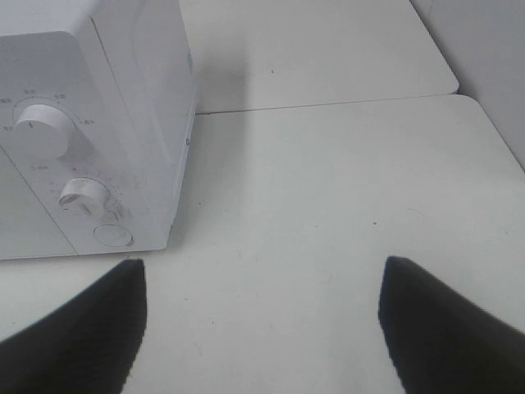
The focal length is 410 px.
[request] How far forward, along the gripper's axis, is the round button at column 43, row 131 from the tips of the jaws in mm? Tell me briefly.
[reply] I'd say 183 millimeters.
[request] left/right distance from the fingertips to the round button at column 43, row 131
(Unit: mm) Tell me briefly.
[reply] It comes to 149 millimeters left.
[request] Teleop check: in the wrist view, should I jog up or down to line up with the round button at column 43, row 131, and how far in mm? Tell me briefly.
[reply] A correction of 1 millimeter up.
